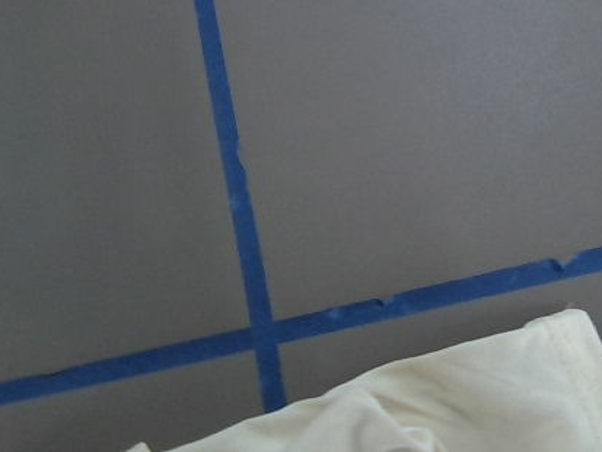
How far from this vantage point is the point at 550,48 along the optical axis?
304 millimetres

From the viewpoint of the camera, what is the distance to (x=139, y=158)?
0.33 meters

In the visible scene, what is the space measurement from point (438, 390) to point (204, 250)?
4.74 inches

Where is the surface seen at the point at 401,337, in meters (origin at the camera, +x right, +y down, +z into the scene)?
(0.043, 0.047, 0.286)

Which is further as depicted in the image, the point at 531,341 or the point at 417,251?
the point at 417,251

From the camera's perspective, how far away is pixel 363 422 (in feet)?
0.89

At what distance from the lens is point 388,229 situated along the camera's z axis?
0.30m

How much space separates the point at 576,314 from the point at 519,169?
67 millimetres

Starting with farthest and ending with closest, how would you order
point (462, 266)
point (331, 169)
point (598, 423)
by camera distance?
point (331, 169) → point (462, 266) → point (598, 423)

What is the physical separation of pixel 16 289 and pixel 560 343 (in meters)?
0.24

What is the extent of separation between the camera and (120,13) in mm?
351

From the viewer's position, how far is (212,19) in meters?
0.34

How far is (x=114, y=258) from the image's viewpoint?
31.9 cm

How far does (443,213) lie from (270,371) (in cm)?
10.2

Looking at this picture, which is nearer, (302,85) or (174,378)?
(174,378)

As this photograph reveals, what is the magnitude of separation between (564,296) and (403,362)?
0.07m

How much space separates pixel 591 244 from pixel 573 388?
0.06 metres

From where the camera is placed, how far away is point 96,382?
0.31 meters

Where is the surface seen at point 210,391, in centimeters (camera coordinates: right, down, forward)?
(-3.8, 7.1, 29.6)

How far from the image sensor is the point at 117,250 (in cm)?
32.0

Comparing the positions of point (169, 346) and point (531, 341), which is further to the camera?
point (169, 346)

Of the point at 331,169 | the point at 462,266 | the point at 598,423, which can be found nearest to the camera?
the point at 598,423

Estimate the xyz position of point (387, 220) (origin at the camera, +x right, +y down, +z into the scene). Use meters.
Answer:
(0.038, -0.002, 0.299)
